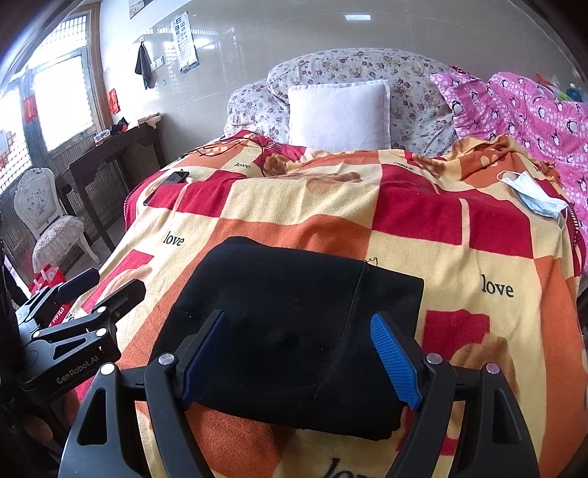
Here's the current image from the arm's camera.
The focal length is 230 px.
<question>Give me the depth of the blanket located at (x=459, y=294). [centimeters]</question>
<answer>Somewhere near 19.6 centimeters.</answer>
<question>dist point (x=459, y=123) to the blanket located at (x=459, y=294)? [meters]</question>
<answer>It's about 0.777 meters.</answer>
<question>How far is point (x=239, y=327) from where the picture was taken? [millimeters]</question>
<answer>Maybe 162 millimeters.</answer>
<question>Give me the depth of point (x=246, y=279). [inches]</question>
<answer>Maybe 7.6 inches.</answer>
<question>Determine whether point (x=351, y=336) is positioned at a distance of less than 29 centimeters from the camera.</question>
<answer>Yes.</answer>
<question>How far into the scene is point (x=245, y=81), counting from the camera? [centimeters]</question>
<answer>Around 106.1 centimeters.</answer>
